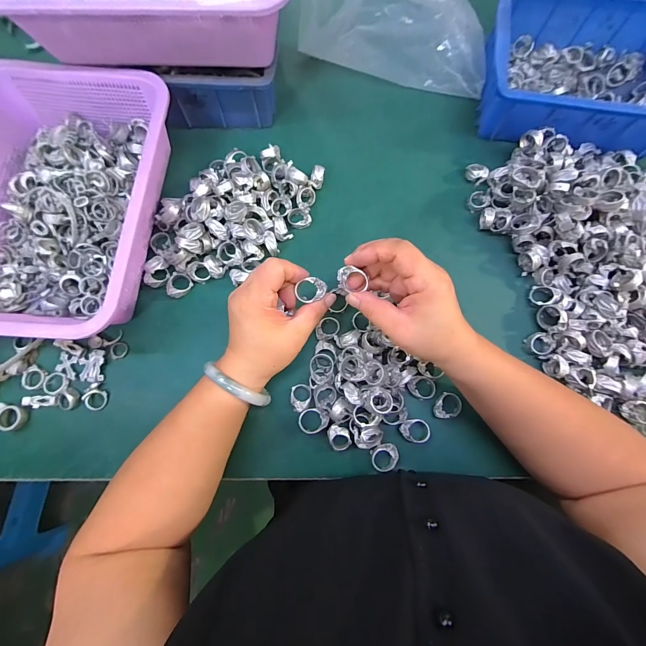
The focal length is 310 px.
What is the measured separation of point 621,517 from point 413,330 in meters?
0.20

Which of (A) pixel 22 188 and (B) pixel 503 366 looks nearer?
(B) pixel 503 366

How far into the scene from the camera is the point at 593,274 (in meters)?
0.35

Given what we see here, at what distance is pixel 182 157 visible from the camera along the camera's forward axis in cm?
40.9

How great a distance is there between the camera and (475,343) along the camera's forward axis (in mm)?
261

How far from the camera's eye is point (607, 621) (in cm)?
15.7

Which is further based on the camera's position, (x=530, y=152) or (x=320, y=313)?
(x=530, y=152)

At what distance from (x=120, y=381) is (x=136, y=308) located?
8.3 centimetres

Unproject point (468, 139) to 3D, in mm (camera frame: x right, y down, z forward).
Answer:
(200, -252, 425)

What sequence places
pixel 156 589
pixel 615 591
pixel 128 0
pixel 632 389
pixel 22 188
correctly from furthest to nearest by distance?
pixel 22 188
pixel 632 389
pixel 128 0
pixel 156 589
pixel 615 591

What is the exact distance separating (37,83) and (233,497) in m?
1.04

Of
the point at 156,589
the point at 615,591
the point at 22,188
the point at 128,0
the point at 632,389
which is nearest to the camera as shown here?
the point at 615,591

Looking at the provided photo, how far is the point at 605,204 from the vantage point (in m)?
0.34

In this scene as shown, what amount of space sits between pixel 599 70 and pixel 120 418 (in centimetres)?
75.1

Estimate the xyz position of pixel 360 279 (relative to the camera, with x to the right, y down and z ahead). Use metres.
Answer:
(0.034, -0.039, 0.281)

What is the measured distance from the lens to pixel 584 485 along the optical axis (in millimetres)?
263

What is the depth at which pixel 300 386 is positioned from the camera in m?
0.34

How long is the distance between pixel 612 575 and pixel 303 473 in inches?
9.37

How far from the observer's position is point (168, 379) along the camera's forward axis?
1.145 ft

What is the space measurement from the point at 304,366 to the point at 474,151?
36.5cm

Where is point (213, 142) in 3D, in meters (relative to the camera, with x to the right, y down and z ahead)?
(-0.147, -0.243, 0.417)

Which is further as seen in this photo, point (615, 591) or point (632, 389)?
point (632, 389)

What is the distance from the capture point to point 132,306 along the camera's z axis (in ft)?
1.13
